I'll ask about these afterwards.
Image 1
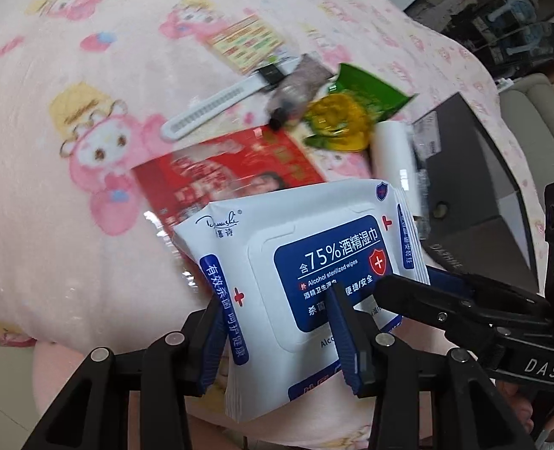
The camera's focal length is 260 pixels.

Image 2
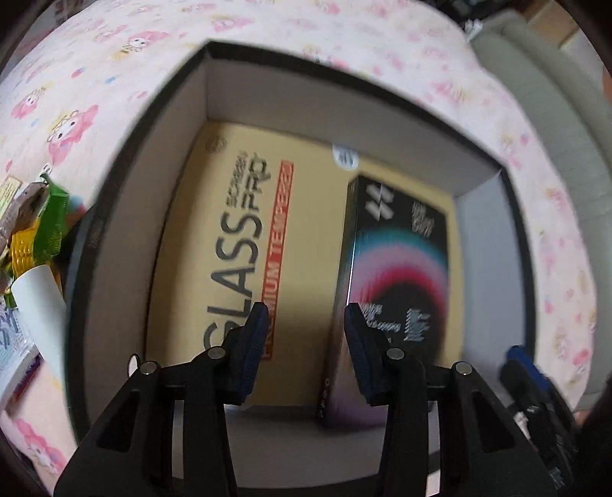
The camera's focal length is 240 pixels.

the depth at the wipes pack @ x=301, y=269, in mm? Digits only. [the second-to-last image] 122
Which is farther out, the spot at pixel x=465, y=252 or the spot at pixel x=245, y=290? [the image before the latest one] spot at pixel x=465, y=252
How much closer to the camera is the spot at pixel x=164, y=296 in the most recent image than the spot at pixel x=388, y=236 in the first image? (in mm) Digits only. 25
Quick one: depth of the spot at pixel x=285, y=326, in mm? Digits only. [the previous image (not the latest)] 111
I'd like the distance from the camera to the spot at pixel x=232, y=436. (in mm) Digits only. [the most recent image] 104
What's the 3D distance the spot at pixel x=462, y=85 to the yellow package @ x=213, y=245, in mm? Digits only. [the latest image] 593
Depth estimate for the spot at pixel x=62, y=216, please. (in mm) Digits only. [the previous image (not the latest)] 102
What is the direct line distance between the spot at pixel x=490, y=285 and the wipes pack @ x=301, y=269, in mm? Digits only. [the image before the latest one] 133
